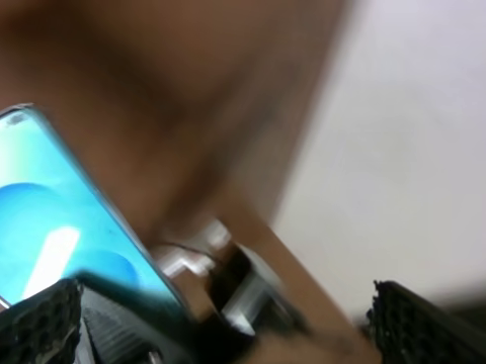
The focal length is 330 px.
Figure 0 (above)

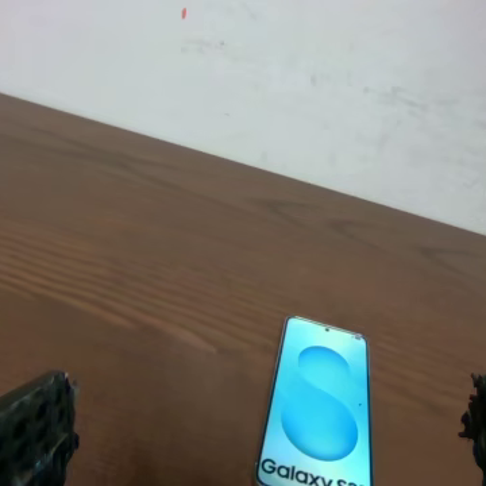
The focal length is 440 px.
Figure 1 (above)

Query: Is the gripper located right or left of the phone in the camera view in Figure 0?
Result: right
